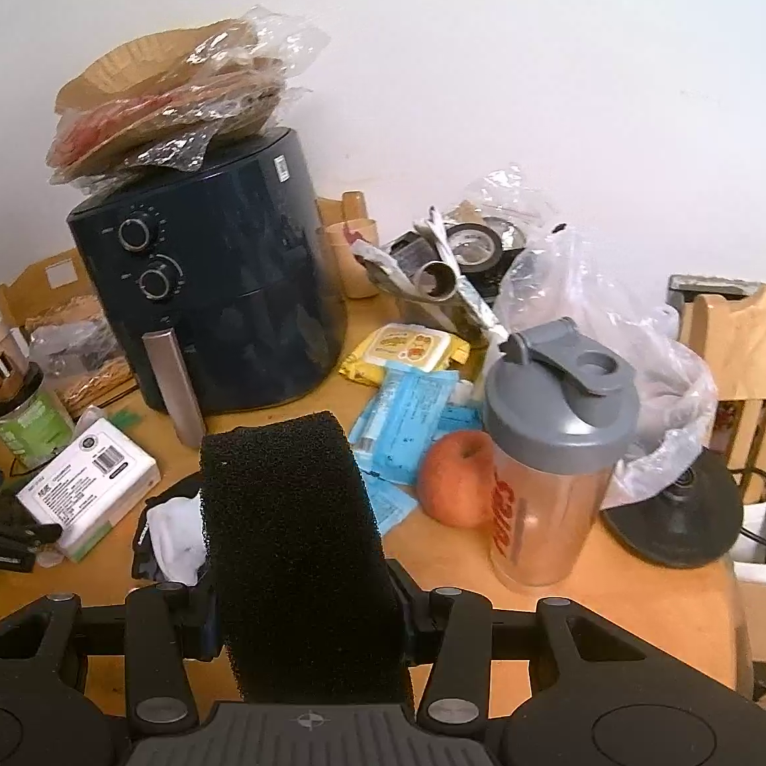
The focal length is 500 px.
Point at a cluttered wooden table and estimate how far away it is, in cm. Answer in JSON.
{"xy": [672, 604], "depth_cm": 28.1}
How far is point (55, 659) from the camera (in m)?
0.070
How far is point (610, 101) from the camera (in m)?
0.486
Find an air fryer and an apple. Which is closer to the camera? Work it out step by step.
Air fryer: pixel (216, 287), depth ≈ 43.5 cm
Apple: pixel (455, 479), depth ≈ 35.5 cm
Comparison: 35.5 < 43.5
Closer to the camera: apple
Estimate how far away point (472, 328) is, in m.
0.511
